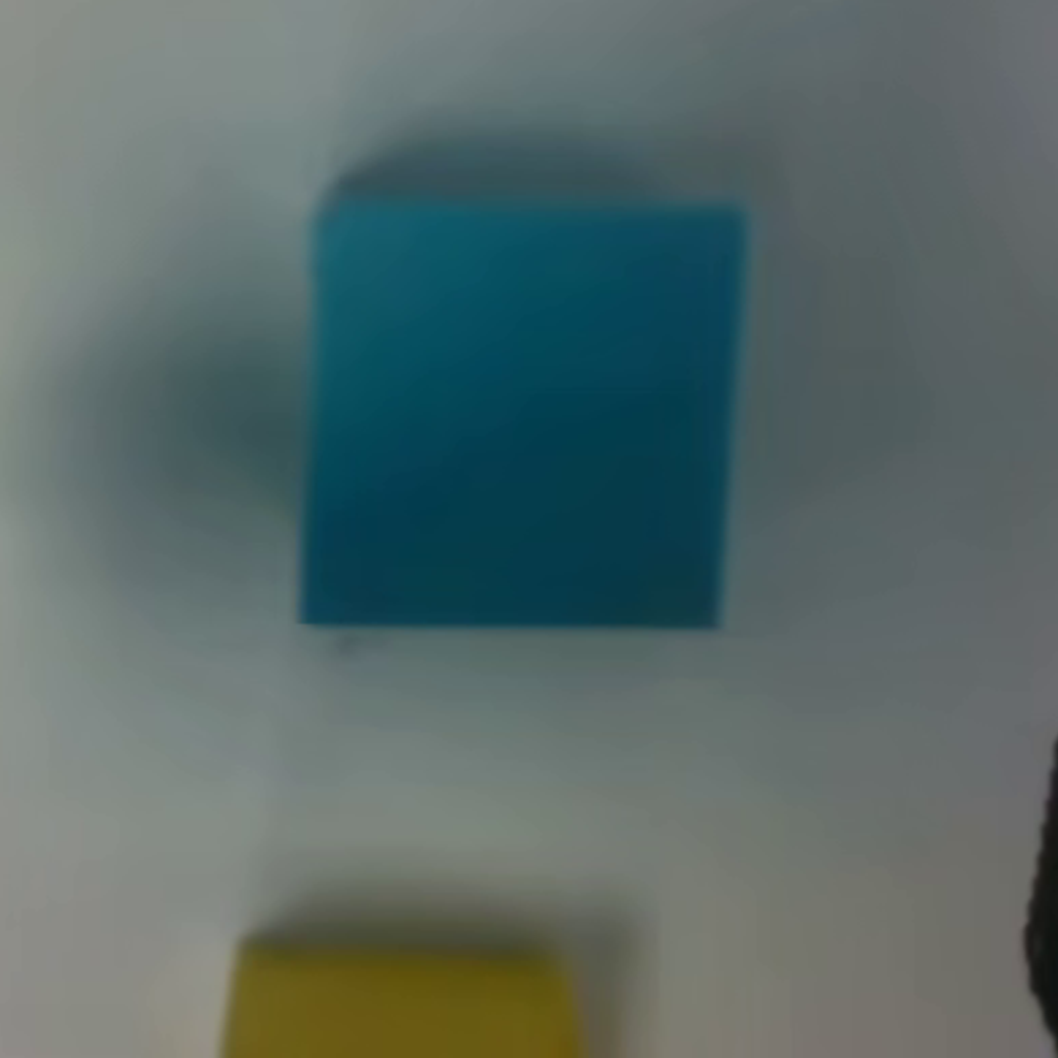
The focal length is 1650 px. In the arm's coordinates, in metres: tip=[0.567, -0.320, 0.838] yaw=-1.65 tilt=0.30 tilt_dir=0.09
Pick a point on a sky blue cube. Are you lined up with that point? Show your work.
Sky blue cube: at (530, 359)
Spot straight below the gripper: (375, 614)
Gap right in the image ≈ 0.014 m
Gap up in the image ≈ 0.031 m
Image right, in the arm's axes = (cos(yaw), sin(yaw)) = (cos(-1.65), sin(-1.65)) = (-0.079, -0.997)
Image up, in the arm's axes = (-sin(yaw), cos(yaw)) = (0.997, -0.079)
Move = gap right × image right + gap up × image up = 0.014 × (-0.079, -0.997) + 0.031 × (0.997, -0.079) = (0.030, -0.016) m
New position = tip + move = (0.567, -0.320) + (0.030, -0.016) = (0.597, -0.336) m
Length of the move = √(0.030² + (-0.016)²) = 0.034 m
Lined up (within 0.02 m)? 0.034 ≥ 0.02, so no
